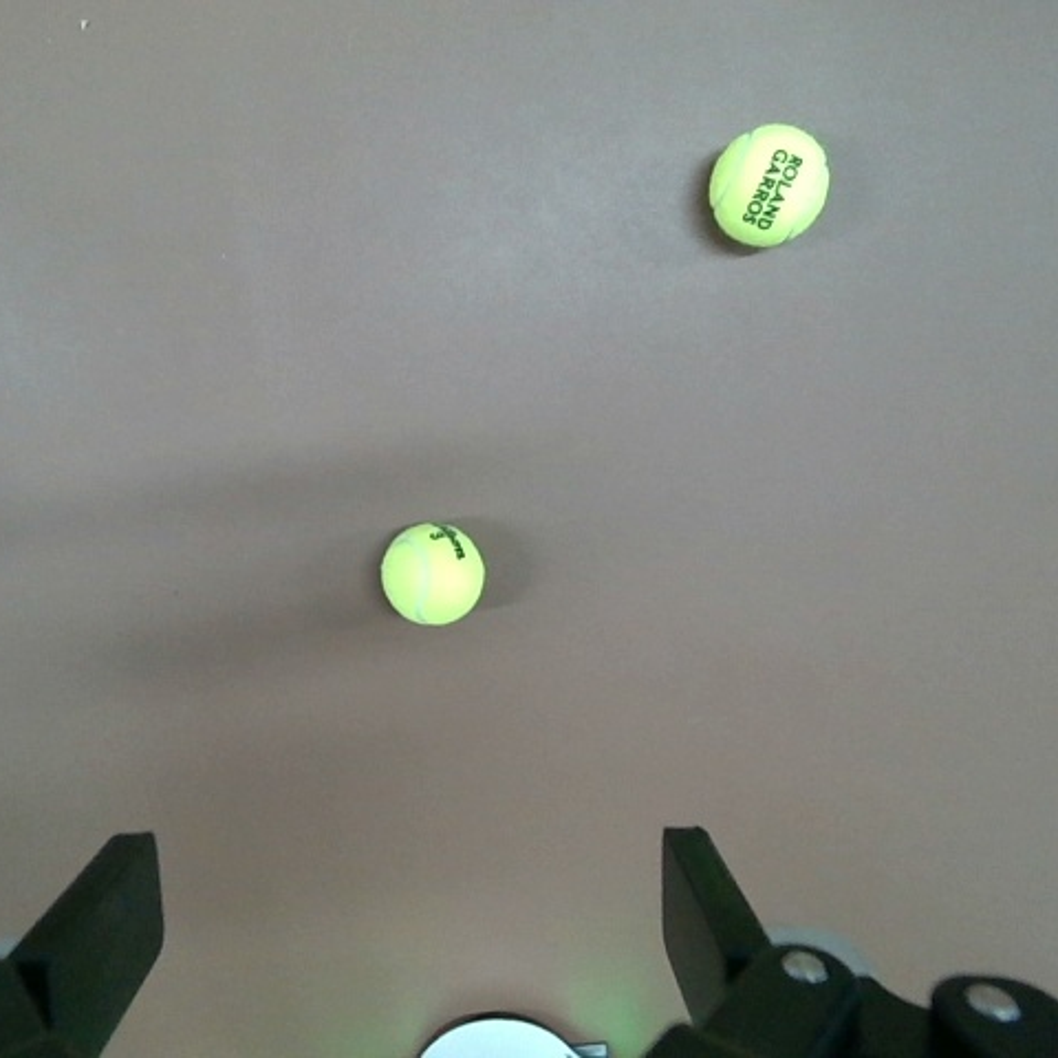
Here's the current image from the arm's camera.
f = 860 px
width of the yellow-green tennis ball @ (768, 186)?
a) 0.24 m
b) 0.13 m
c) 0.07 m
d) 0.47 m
c
